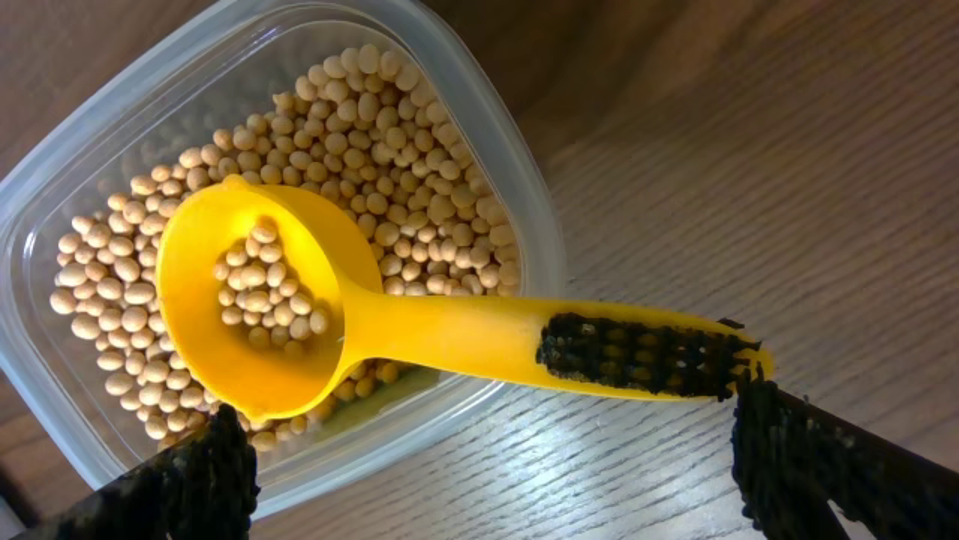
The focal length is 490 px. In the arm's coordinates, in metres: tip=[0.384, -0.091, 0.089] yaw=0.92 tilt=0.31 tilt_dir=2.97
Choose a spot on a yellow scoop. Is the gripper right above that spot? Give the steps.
Yellow scoop: at (465, 335)
Where the gripper would land: (492, 386)
Offset right in the picture ~ -0.006 m
Offset up in the picture ~ 0.014 m
Picture right, in the arm's axes = (cos(yaw), sin(yaw)) = (cos(0.92), sin(0.92)) = (0.606, 0.796)
Picture up, in the arm's axes = (-sin(yaw), cos(yaw)) = (-0.796, 0.606)
Move = offset right * picture right + offset up * picture up = -0.006 * (0.606, 0.796) + 0.014 * (-0.796, 0.606) = (-0.015, 0.004) m
Target = tip + move = (0.384, -0.091) + (-0.015, 0.004) = (0.369, -0.087) m
Length of the move = sqrt((-0.015)**2 + 0.004**2) = 0.016 m
Lined up (within 0.02 m)? 0.016 < 0.02, so yes
